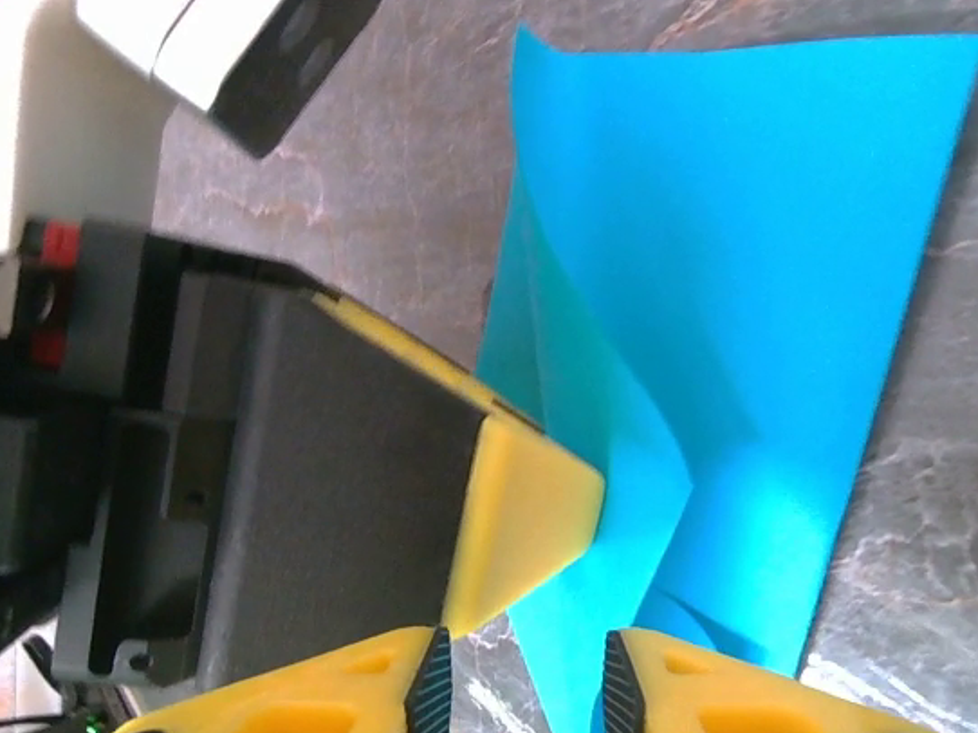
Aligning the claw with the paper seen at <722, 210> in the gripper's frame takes 1.4 in to the right and 1.8 in up.
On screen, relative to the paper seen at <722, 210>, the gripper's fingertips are lower.
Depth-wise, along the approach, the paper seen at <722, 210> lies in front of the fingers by 2.3 in.
